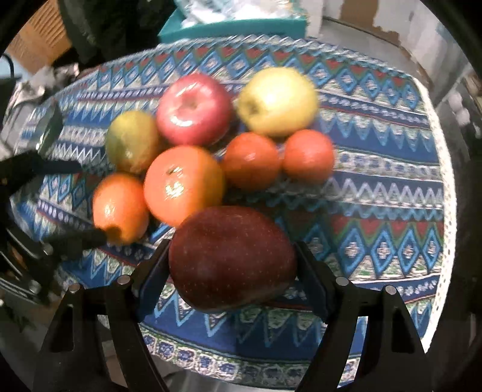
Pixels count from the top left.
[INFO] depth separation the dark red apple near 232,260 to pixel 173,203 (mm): 45
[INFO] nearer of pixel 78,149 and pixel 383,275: pixel 383,275
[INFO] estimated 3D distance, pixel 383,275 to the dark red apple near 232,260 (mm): 151
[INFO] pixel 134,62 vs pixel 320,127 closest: pixel 320,127
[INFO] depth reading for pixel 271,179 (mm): 139
